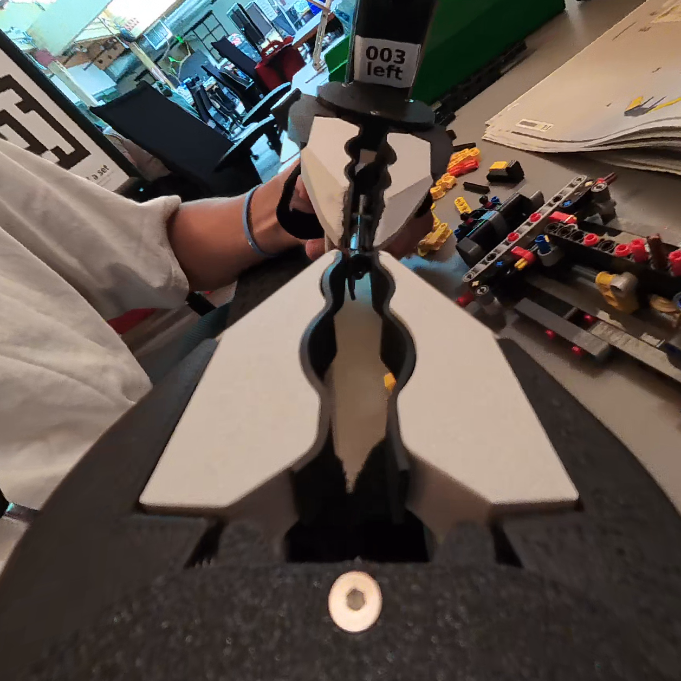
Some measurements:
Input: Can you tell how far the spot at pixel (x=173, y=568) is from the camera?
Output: 61 millimetres
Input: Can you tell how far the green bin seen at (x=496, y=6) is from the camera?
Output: 444 millimetres
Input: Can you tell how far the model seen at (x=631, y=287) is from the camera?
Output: 169 millimetres
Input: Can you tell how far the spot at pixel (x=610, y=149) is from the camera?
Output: 238 millimetres
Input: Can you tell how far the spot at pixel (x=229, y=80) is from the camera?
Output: 3721 millimetres
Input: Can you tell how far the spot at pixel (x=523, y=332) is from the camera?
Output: 220 millimetres
